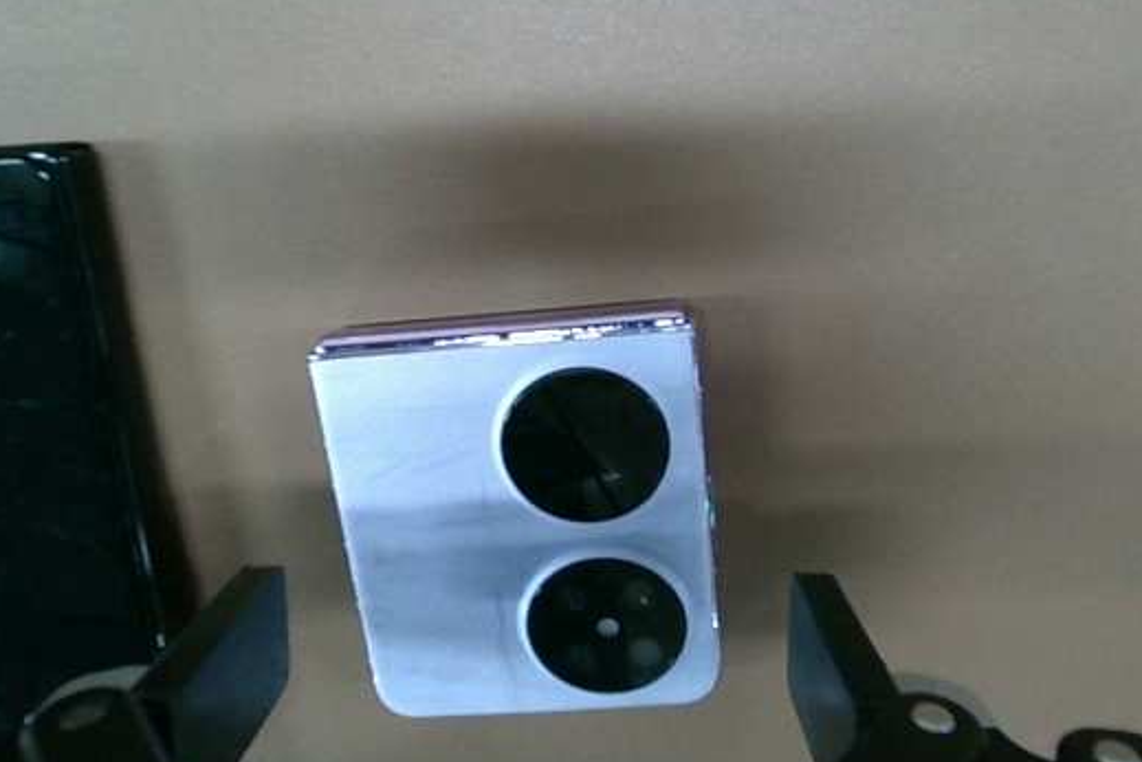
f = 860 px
direct distance the lavender-white phone at column 520, row 531–the long black slab phone at column 7, row 437:
107 mm
the long black slab phone at column 7, row 437 observed depth:
172 mm
the lavender-white phone at column 520, row 531_width:
74 mm
